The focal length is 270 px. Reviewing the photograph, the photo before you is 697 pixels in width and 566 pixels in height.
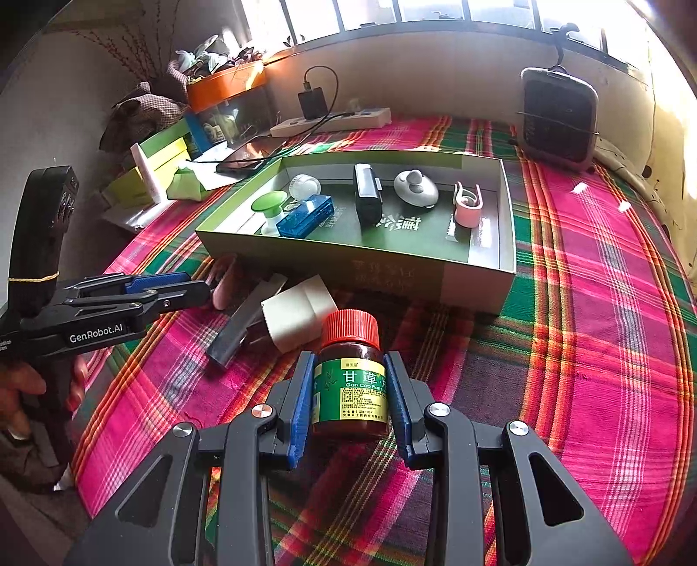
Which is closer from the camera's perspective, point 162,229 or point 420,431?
point 420,431

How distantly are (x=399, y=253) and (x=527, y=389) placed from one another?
0.098 meters

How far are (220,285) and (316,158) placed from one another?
0.177 metres

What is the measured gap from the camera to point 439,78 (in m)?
0.381

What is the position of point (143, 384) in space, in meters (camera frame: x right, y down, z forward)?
(-0.155, 0.071, 0.153)

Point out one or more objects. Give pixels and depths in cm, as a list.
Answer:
- brown bottle (351, 383): 9.4 cm
- box (474, 279): 12.5 cm

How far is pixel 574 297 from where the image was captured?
0.424 ft

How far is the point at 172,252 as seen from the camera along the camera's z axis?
27.0 cm

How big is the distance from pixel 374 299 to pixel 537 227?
15.3 cm

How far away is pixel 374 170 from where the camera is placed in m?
0.252

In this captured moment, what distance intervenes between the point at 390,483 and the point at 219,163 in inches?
18.01

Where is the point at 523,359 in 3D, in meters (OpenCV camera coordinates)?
(0.094, 0.036, 0.116)

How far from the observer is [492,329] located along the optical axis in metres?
0.132

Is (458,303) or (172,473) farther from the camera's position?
(458,303)

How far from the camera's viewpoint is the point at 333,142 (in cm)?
39.0

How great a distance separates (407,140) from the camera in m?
0.346

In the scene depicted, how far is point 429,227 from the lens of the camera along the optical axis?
197mm

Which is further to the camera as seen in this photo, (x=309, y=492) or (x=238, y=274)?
(x=238, y=274)
